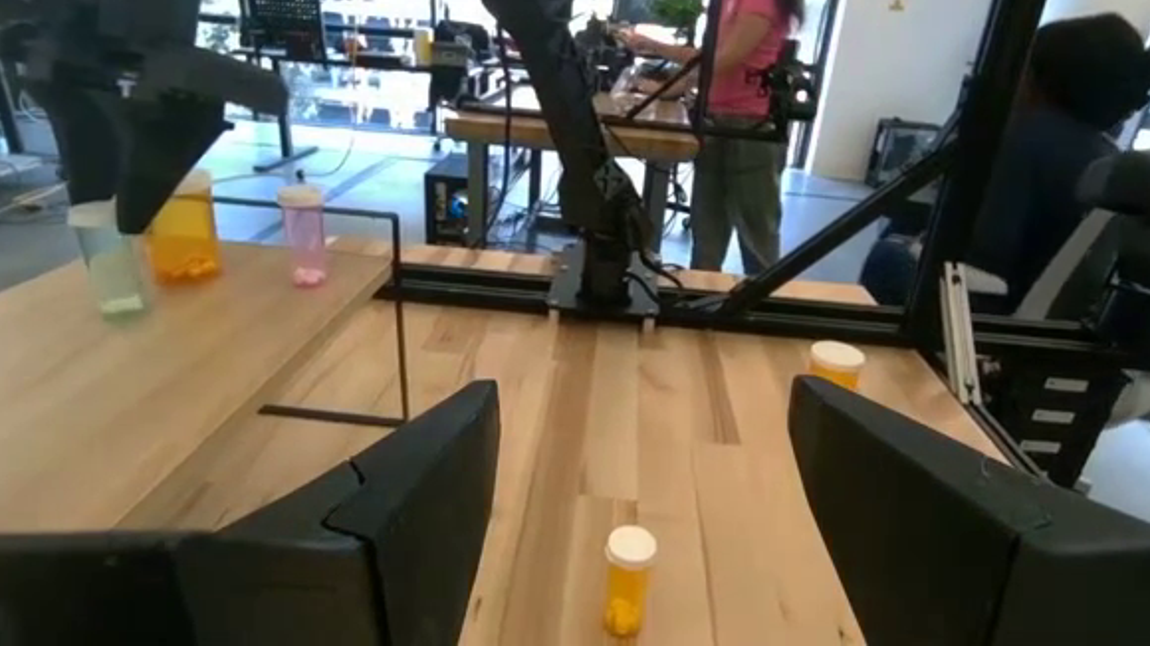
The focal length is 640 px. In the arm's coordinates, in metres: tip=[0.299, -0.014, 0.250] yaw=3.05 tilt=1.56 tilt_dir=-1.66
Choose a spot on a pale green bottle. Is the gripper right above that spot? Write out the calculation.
Pale green bottle: pixel (114, 266)
Spot straight below the gripper: below the image
Gap right in the image ≈ -0.266 m
Gap up in the image ≈ 0.236 m
Image right, in the arm's axes = (cos(yaw), sin(yaw)) = (cos(3.05), sin(3.05)) = (-0.996, 0.091)
Image up, in the arm's axes = (-sin(yaw), cos(yaw)) = (-0.091, -0.996)
Move = gap right × image right + gap up × image up = -0.266 × (-0.996, 0.091) + 0.236 × (-0.091, -0.996) = (0.243, -0.259) m
New position = tip + move = (0.299, -0.014) + (0.243, -0.259) = (0.542, -0.273) m
Length of the move = √(0.243² + (-0.259)²) = 0.355 m
Lined up (within 0.02 m)? 0.355 ≥ 0.02, so no
